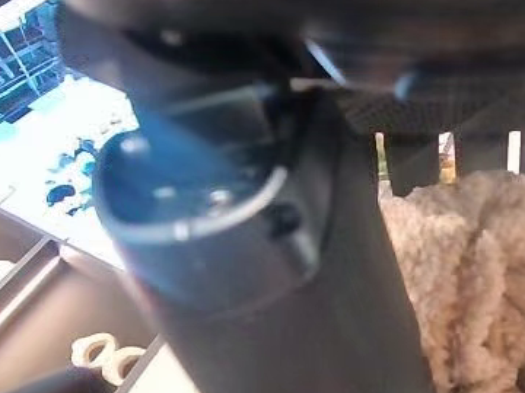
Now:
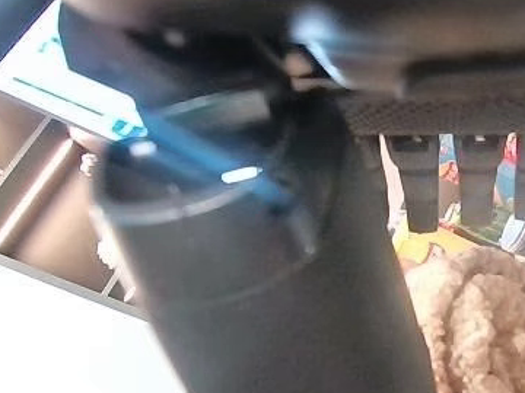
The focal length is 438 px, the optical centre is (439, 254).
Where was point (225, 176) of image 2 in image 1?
moved
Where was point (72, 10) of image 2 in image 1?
on the gripper
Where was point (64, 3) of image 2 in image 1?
on the gripper
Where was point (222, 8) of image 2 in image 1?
on the gripper
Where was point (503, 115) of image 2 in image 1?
on the gripper
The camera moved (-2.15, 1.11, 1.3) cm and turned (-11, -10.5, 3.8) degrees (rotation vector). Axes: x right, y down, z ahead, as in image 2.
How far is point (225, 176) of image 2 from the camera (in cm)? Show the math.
Same point in image 1: it moved, so can't triangulate
Depth ≈ 5.5 cm
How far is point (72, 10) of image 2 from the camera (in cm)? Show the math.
Same point in image 1: it moves with the camera, so can't triangulate
Depth ≈ 4.9 cm
